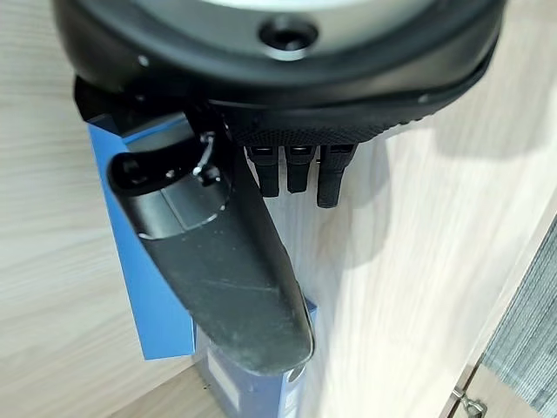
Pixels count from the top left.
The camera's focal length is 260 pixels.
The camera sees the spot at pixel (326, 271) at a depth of 21.3cm.
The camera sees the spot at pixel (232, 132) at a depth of 6.7cm.
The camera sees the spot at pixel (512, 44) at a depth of 10.4cm.
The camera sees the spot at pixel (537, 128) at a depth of 10.5cm.
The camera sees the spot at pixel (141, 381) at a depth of 40.0cm.
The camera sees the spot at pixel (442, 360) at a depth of 16.7cm.
